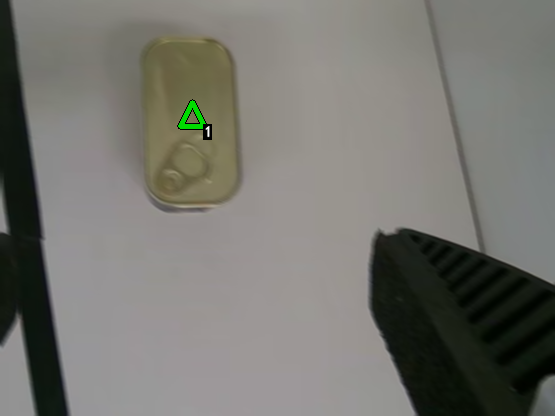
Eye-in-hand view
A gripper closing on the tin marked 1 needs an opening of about 5.4 cm.
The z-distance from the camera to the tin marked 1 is 30.2 cm.
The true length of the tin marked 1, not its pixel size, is 10.2 cm.
